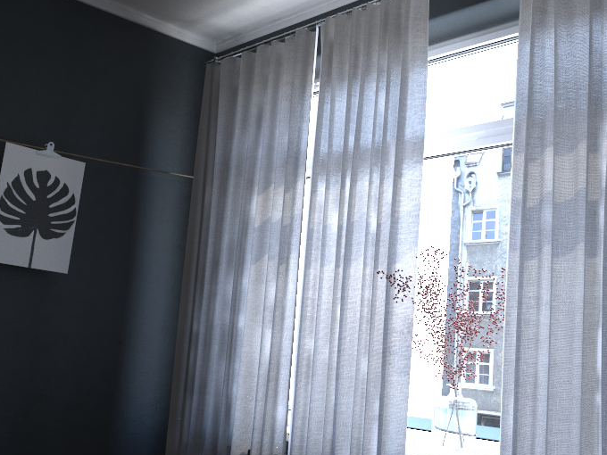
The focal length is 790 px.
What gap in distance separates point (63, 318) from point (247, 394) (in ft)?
3.40

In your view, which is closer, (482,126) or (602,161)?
(602,161)

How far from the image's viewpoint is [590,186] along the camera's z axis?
2553 mm

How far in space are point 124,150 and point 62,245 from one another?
2.21 ft

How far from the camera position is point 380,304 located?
10.4 ft

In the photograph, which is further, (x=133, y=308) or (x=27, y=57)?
(x=133, y=308)

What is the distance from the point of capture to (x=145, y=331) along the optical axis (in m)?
4.36

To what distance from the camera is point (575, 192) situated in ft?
8.61

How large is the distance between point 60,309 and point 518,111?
2474 millimetres

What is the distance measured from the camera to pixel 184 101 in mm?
4627

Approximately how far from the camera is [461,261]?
11.3 feet

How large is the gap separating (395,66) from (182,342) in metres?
1.88

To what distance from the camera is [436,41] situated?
12.3ft

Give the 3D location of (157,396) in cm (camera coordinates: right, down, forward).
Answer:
(-80, 93, 438)

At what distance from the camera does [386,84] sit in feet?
11.0

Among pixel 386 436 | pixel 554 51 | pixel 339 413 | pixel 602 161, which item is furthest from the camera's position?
pixel 339 413

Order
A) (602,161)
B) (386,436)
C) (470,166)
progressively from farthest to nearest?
(470,166) > (386,436) > (602,161)

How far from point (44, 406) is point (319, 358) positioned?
4.88 feet

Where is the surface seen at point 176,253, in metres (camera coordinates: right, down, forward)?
(-0.72, 0.15, 4.52)

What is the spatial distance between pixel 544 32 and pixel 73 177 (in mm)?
2390

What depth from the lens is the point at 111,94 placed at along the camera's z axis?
170 inches

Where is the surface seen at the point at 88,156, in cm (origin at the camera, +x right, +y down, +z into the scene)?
(-112, -37, 421)

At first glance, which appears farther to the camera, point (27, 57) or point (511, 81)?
point (27, 57)
